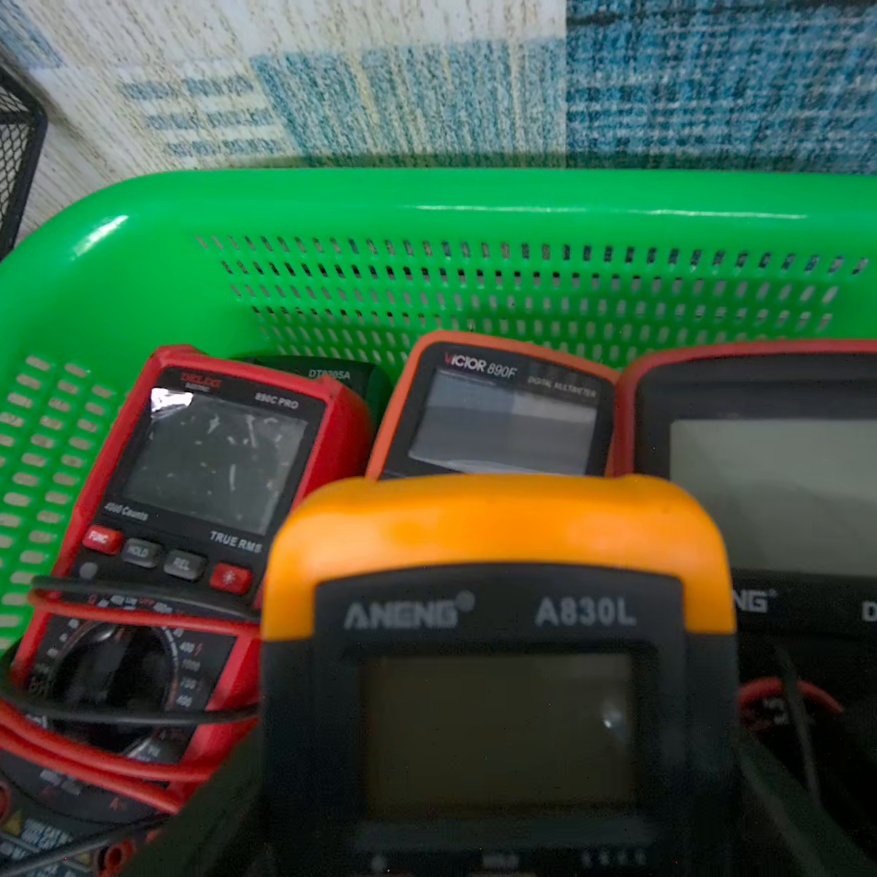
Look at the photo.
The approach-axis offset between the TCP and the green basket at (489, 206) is 11.8 centimeters.
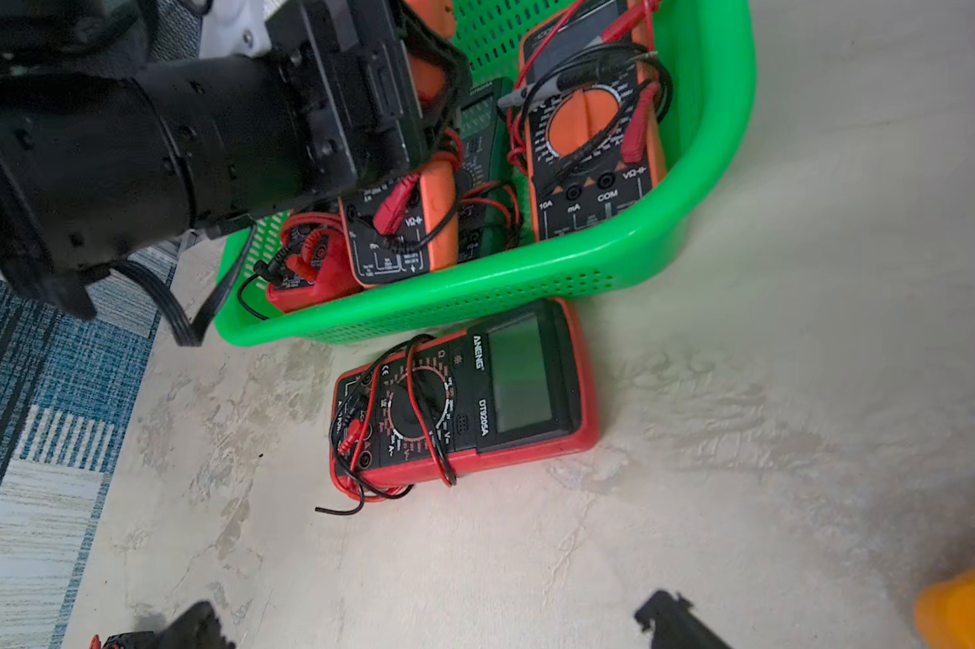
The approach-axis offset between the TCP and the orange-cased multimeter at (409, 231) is 19.8 centimeters.
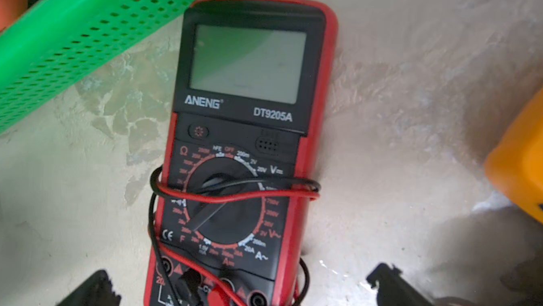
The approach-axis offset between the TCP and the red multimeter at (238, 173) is 6.1 centimeters.
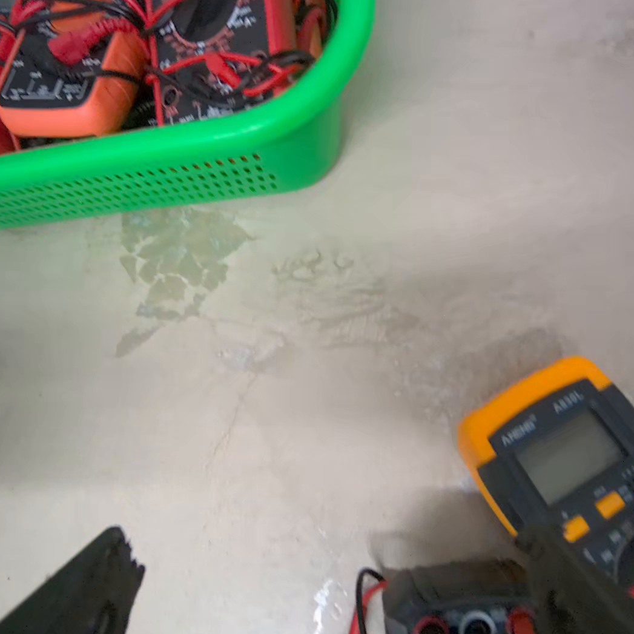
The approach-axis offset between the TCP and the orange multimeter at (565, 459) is 6.6 centimeters.
